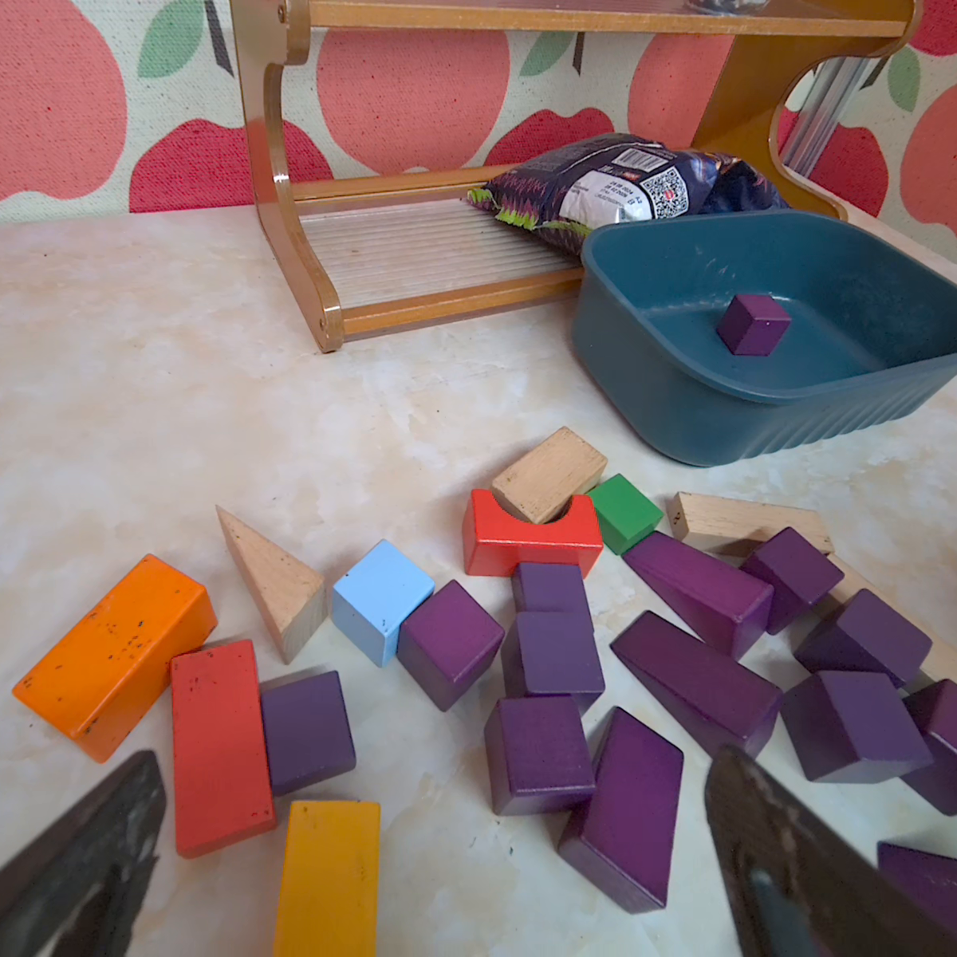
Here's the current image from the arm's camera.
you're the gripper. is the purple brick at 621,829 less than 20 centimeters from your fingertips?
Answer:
yes
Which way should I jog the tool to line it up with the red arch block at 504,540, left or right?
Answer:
I'm going with right.
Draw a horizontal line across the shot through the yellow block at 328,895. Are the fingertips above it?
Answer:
Yes.
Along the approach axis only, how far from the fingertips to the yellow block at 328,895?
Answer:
Estimated 2.6 centimeters.
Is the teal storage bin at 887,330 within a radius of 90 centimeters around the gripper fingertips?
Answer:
yes
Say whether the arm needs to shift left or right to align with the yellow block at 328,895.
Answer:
For the yellow block at 328,895, it's left.
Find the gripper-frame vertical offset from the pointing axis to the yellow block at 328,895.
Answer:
The gripper's vertical error to the yellow block at 328,895, expressed in its own frame, is 9.0 centimeters down.
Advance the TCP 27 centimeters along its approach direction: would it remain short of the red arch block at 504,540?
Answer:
no
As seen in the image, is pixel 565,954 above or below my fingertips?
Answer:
In the image, pixel 565,954 is below the fingertips.
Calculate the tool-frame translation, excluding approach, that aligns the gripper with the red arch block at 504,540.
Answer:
Move 3.3 centimeters to the right and 4.4 centimeters down.
